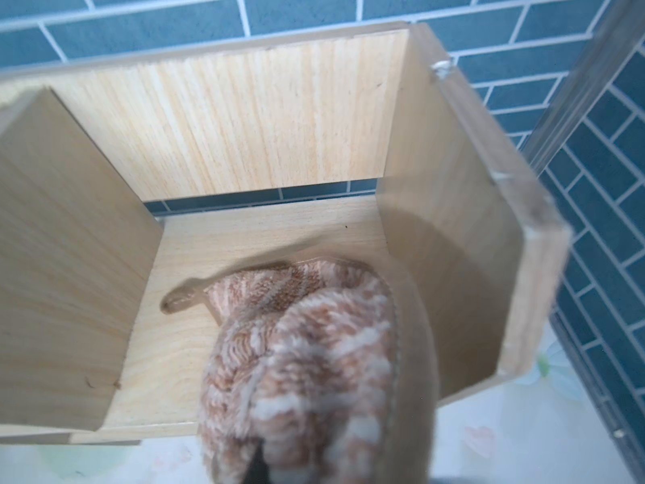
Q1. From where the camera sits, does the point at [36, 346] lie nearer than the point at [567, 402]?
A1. Yes.

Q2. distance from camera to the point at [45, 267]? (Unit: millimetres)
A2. 121 mm.

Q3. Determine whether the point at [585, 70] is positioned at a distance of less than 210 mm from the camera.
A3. No.

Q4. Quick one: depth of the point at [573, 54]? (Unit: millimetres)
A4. 389 mm.

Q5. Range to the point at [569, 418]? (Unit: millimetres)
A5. 373 mm.

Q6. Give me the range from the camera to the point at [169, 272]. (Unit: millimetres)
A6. 198 mm.

